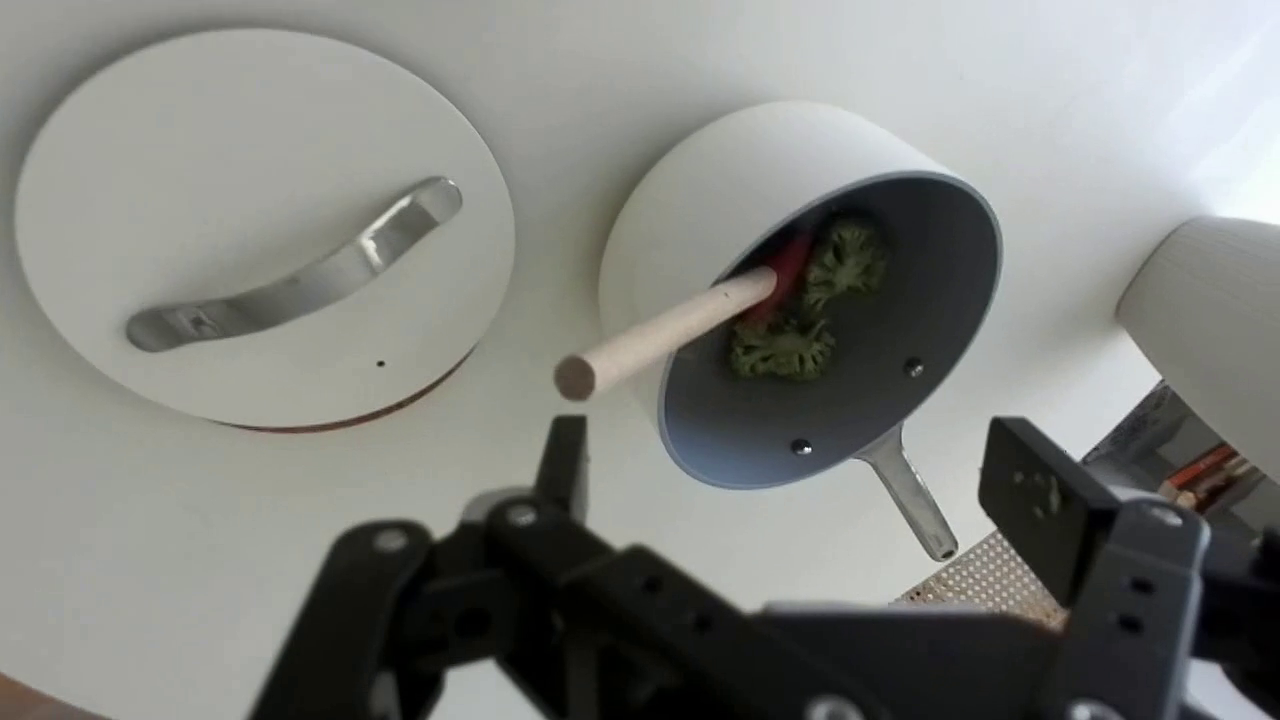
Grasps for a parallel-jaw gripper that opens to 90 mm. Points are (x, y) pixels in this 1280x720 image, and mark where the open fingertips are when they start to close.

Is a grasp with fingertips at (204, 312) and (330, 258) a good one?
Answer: No

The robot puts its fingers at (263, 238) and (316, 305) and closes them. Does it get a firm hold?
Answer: Yes

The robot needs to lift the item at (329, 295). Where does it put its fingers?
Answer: [[248, 223], [313, 324]]

